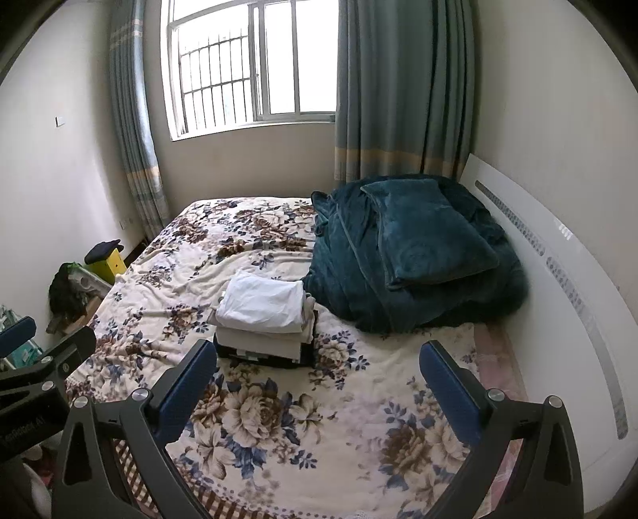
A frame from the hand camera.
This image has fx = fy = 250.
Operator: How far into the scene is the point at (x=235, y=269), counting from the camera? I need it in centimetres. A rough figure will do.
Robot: 106 centimetres.
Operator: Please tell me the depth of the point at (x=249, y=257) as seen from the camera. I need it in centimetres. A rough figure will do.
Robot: 112 centimetres.
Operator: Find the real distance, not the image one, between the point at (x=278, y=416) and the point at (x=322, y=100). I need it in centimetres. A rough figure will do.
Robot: 179 centimetres.
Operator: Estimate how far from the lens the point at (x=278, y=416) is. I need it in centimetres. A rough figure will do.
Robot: 59 centimetres.
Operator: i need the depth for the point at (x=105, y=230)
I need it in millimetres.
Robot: 1566 millimetres.
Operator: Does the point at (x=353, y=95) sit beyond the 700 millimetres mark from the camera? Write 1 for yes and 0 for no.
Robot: 1
